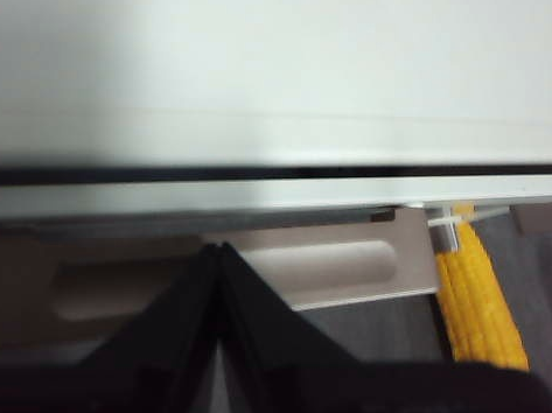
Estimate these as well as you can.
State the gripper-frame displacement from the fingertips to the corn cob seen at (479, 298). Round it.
7 in to the right, 6 in down, 8 in forward
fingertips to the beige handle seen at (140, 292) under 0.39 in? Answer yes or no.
no
